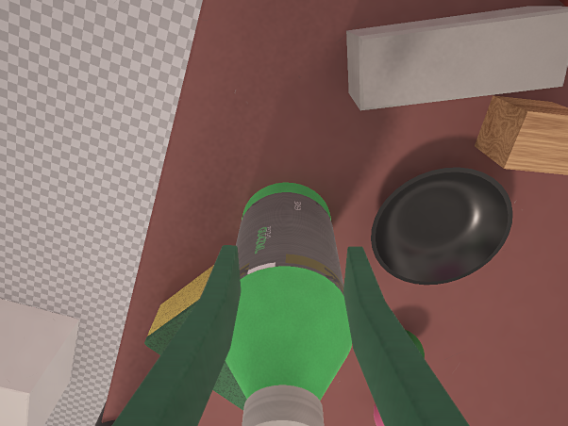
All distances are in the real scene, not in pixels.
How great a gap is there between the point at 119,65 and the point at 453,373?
3.529 ft

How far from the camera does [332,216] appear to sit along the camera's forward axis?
10.21 inches

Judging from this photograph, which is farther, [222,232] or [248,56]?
[222,232]

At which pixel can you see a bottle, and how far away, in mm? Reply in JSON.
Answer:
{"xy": [288, 313], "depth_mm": 150}

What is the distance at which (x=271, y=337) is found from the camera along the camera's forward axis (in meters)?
0.14

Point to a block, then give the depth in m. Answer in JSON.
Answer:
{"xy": [460, 56], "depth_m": 0.167}

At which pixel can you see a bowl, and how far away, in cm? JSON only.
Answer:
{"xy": [442, 225], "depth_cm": 25.7}

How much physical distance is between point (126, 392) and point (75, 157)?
1.01 m

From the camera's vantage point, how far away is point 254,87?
217mm

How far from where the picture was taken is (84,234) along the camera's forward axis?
51.31 inches

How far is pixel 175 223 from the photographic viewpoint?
0.26 m

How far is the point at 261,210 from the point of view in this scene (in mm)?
220

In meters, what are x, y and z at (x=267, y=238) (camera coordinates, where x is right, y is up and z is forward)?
(-0.008, -0.013, 0.190)

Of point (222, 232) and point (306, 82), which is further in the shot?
point (222, 232)

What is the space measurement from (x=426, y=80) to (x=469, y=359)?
0.880 feet

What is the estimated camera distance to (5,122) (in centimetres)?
111.0

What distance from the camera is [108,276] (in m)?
1.40

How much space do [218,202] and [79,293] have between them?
143.7 cm

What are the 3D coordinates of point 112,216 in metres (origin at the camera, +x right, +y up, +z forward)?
(-0.585, -0.011, 1.266)

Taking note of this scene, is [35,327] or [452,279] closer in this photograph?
[452,279]
